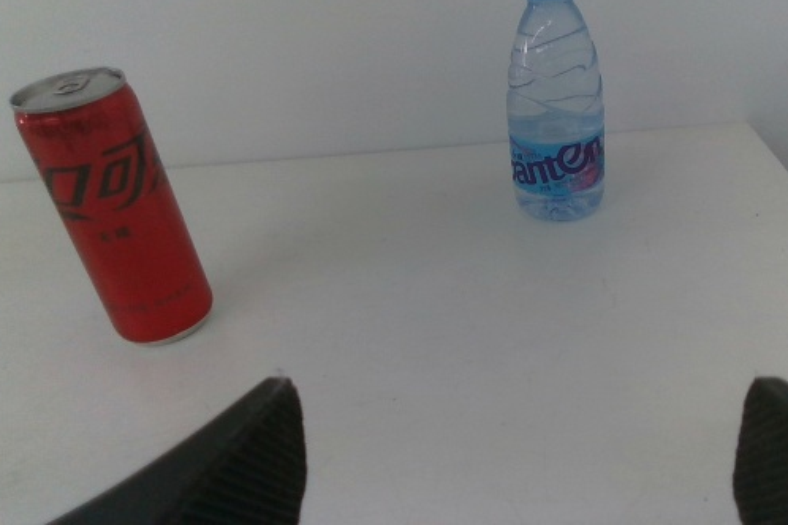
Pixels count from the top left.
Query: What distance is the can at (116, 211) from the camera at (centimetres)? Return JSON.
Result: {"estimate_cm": 36.7}
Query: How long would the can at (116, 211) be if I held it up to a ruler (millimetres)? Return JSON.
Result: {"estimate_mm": 153}
